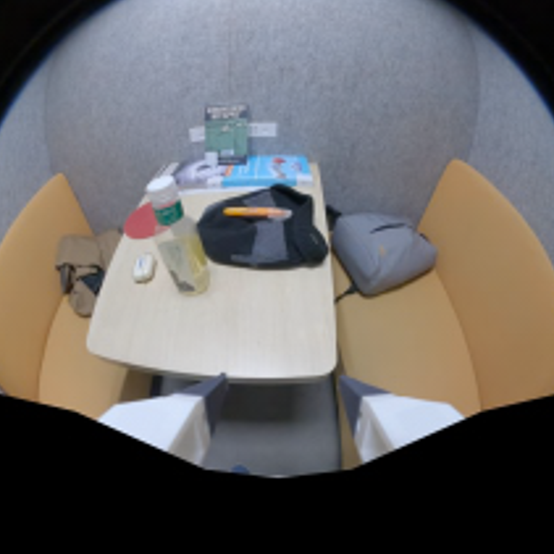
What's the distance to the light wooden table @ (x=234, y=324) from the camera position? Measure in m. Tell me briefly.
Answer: Looking through the camera, the light wooden table @ (x=234, y=324) is about 0.346m away.
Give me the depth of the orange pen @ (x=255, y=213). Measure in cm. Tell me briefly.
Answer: From the viewpoint of this photo, the orange pen @ (x=255, y=213) is 46.0cm away.
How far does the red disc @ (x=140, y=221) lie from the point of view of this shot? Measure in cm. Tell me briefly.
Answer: The red disc @ (x=140, y=221) appears at a camera distance of 51.5cm.
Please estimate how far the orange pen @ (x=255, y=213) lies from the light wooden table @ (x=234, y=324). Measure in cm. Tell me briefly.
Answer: Taking depth into account, the orange pen @ (x=255, y=213) and the light wooden table @ (x=234, y=324) are 23.4cm apart.
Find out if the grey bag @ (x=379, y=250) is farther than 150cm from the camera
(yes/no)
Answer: no
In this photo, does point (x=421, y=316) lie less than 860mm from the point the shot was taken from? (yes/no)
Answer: yes
